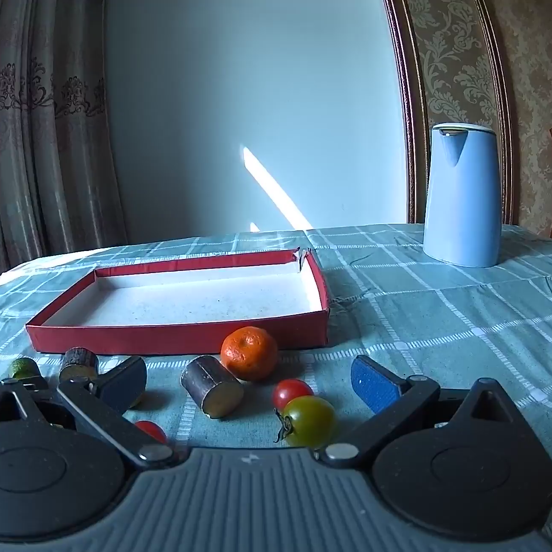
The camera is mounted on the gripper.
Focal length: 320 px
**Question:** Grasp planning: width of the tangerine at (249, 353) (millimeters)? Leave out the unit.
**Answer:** 44

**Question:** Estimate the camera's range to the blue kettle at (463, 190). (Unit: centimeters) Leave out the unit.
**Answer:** 39.7

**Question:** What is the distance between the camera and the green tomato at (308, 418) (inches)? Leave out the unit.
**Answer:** 6.5

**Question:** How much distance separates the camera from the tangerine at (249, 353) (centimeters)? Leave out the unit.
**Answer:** 23.3

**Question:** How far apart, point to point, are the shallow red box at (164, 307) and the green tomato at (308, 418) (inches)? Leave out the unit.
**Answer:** 10.2

